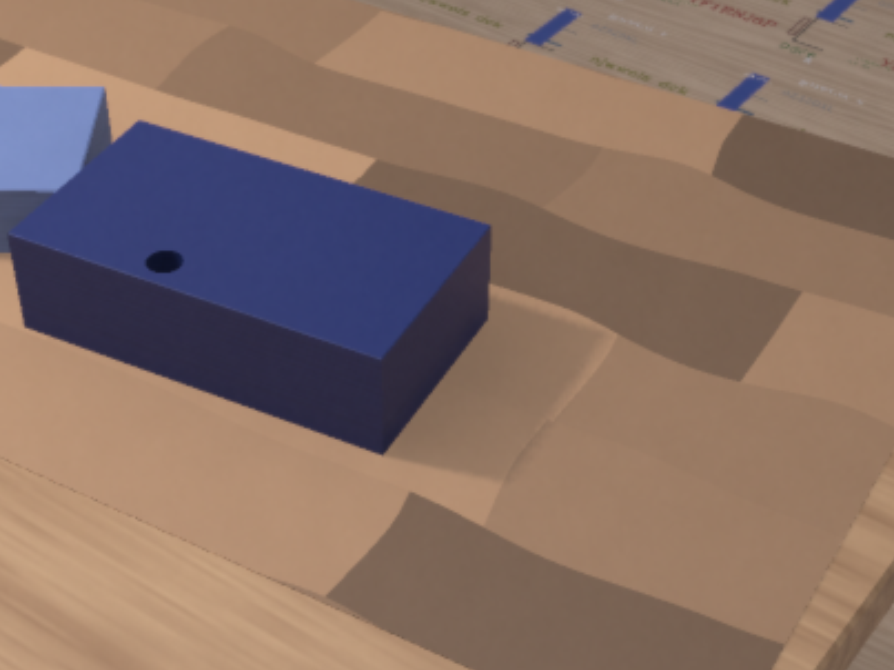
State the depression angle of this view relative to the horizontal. roughly 40 deg
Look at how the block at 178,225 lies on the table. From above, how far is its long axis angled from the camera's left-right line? roughly 26 deg
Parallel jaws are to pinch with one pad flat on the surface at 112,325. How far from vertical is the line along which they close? roughly 90 deg
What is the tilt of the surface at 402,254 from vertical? roughly 90 deg
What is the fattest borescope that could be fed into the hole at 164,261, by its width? roughly 14 mm
